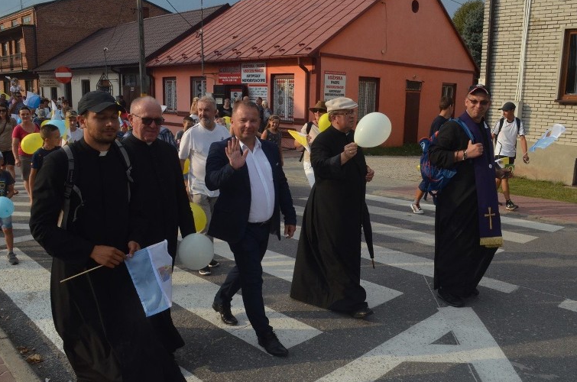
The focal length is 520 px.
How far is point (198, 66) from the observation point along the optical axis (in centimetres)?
2386

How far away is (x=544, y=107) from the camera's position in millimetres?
12604

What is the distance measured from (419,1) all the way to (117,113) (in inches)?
867

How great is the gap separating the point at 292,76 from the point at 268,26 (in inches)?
159

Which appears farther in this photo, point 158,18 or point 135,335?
point 158,18

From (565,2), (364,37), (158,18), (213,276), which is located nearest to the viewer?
(213,276)

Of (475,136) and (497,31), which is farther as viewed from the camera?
(497,31)

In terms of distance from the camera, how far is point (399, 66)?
21885 mm

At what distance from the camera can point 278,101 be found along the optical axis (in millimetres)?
20537

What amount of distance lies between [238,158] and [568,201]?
361 inches

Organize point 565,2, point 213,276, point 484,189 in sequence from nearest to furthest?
point 484,189
point 213,276
point 565,2

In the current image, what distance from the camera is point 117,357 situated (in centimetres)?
300

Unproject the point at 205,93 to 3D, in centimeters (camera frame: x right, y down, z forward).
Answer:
(-370, -433, 2302)

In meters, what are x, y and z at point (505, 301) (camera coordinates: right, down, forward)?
(2.15, 1.09, 5.08)

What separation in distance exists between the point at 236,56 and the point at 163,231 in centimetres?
1880

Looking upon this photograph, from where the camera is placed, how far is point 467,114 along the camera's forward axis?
4948 mm

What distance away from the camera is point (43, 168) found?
9.21 feet

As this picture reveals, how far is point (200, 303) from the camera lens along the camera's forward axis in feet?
16.5

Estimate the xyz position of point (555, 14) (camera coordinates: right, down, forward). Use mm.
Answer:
(6332, -4180, 12257)

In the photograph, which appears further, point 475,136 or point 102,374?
point 475,136

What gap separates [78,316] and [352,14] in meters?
18.7

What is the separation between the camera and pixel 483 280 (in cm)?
572

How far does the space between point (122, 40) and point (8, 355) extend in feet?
108
